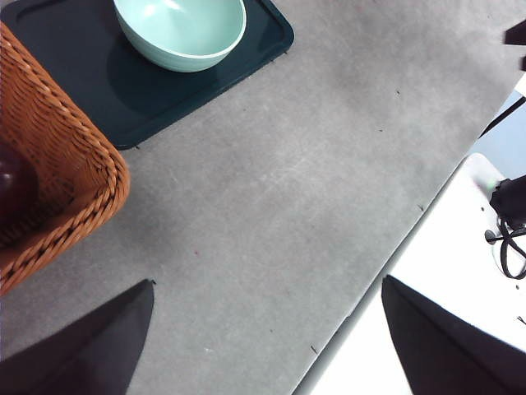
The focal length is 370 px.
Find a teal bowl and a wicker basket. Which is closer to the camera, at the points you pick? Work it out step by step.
Teal bowl: pixel (185, 36), depth ≈ 39.4 cm
Wicker basket: pixel (80, 170), depth ≈ 28.3 cm
Depths: 28.3 < 39.4
Closer: wicker basket
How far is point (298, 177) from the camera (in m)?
0.399
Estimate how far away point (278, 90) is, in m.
0.425
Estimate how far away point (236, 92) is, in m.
0.402
